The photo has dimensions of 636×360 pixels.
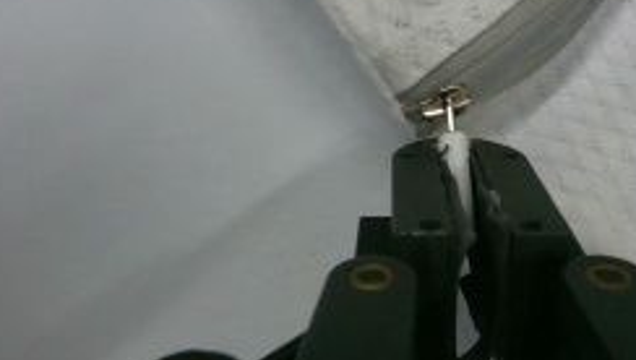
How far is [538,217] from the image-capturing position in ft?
0.250

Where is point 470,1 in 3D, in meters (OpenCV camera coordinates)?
(0.037, -0.043, 0.131)

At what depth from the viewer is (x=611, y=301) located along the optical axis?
0.196ft

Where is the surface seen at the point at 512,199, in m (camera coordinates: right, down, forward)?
(0.029, 0.003, 0.082)

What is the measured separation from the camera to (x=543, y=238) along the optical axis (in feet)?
0.235

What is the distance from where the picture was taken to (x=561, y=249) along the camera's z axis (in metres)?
0.072

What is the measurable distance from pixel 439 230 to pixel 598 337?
26mm

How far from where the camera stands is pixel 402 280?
0.224 ft

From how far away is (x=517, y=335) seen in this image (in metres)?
0.075

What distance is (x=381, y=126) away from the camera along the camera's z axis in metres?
0.126

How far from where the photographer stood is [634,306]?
0.058 metres

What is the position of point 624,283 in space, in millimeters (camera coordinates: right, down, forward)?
(37, 13, 64)

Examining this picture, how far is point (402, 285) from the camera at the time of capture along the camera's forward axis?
6.8cm
